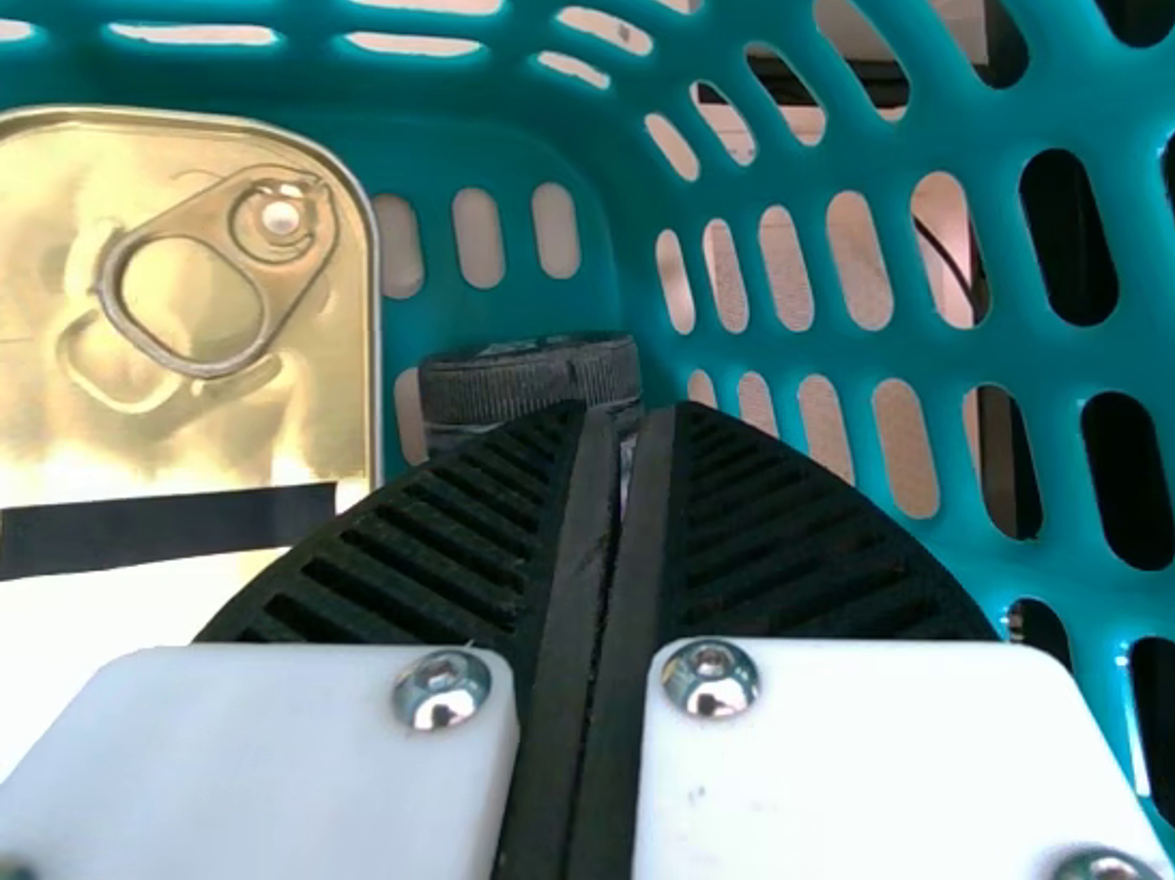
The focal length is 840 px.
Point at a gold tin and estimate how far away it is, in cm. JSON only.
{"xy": [215, 277], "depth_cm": 11.2}
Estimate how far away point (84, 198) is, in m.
0.104
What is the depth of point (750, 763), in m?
0.062
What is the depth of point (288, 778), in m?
0.061
